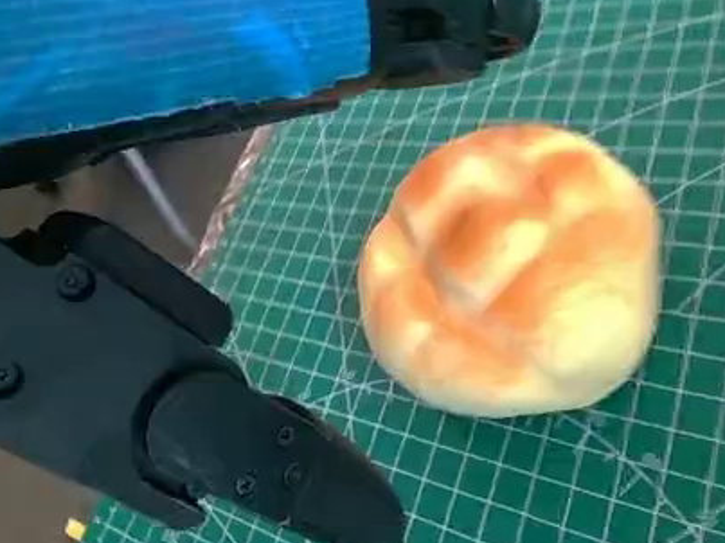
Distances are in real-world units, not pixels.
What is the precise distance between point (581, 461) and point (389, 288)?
64 millimetres

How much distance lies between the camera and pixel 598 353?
15.8cm

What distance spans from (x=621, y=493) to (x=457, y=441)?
0.144ft

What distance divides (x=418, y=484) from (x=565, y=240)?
0.081m

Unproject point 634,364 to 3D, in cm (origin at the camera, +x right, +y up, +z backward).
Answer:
(6.3, -2.1, -16.7)

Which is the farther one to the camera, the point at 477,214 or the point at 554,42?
the point at 554,42

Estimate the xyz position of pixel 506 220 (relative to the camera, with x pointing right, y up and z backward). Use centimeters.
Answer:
(3.3, 1.2, -16.1)

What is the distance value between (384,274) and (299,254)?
85 mm

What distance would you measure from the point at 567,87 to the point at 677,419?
0.113 meters

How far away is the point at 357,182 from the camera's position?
0.848 feet

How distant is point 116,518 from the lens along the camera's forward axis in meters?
0.246

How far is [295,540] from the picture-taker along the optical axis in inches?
8.19

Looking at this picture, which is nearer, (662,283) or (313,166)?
(662,283)

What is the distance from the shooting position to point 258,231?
0.273 meters

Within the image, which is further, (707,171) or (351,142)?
(351,142)

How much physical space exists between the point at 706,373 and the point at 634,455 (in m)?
0.026

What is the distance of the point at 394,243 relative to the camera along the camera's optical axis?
17.9cm

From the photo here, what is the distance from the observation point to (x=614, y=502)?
6.72 inches

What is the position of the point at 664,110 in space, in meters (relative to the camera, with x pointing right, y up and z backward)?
(0.090, 0.048, -0.208)

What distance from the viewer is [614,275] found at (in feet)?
0.513

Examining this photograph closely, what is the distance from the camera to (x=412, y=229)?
0.572 feet
